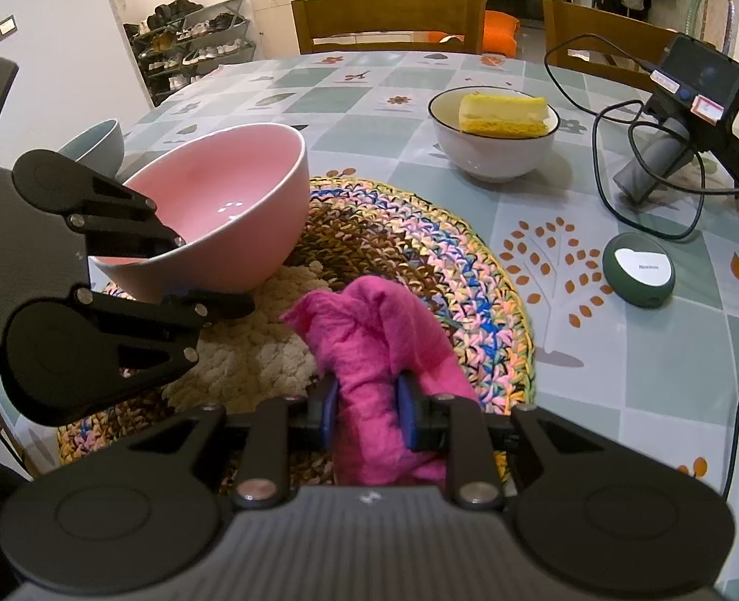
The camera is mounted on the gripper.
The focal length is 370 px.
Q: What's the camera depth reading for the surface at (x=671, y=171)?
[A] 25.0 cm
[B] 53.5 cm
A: [A] 25.0 cm
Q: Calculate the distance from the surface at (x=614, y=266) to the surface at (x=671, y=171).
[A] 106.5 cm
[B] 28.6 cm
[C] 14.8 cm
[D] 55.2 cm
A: [C] 14.8 cm
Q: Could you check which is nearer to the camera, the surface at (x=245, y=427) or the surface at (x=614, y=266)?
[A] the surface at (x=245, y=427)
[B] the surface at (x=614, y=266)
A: [A] the surface at (x=245, y=427)
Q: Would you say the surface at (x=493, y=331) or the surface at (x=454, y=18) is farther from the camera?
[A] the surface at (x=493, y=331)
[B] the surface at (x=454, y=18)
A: [B] the surface at (x=454, y=18)
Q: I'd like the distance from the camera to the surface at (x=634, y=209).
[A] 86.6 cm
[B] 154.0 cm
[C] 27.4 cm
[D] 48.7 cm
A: [C] 27.4 cm
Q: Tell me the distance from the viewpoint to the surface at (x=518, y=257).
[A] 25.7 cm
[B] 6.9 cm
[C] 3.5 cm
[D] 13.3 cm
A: [A] 25.7 cm
